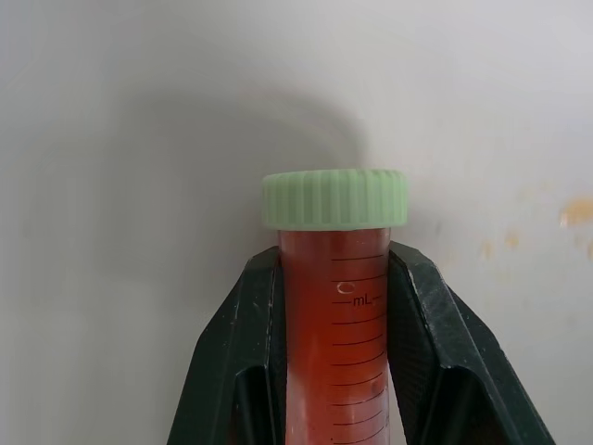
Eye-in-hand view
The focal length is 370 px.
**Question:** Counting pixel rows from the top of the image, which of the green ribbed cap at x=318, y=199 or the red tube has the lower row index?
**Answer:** the green ribbed cap

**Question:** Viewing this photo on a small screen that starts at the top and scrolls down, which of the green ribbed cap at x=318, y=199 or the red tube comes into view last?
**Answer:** the red tube

